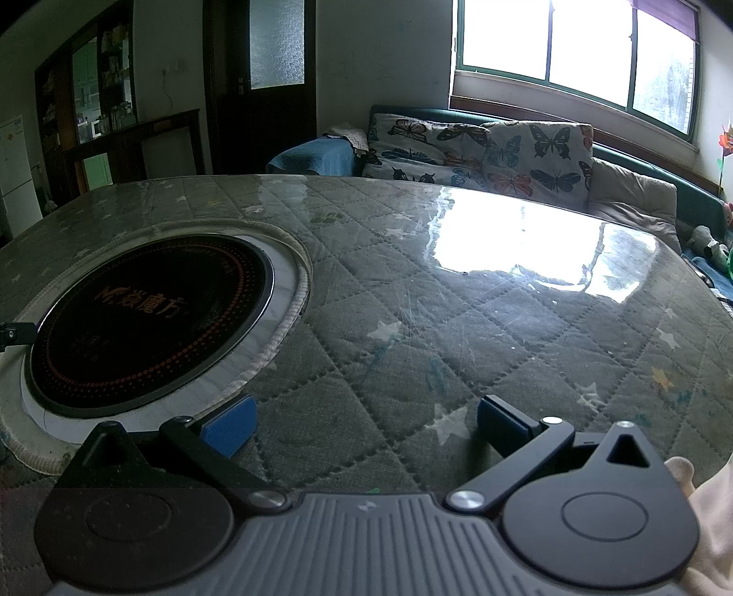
How much is the distance from the spot at pixel 382,26 to the spot at pixel 474,338? Measure in cm.

198 cm

camera to the spot at pixel 468,312 distance pls
Measure in cm.

22 cm

Identify whichever of the spot at pixel 474,338 and the spot at pixel 298,75 lies farther from the camera.

The spot at pixel 298,75

Distance between the spot at pixel 530,171 and the spot at pixel 298,75 please
Measure in cm.

168 cm

distance camera the spot at pixel 530,171
Measure in cm.

139 cm

Which of the spot at pixel 382,26 or the spot at pixel 198,74 is the shorter distance from the camera?

The spot at pixel 382,26

Work out how far the spot at pixel 564,190 is from the spot at pixel 468,312. Measure in cm.

159 cm

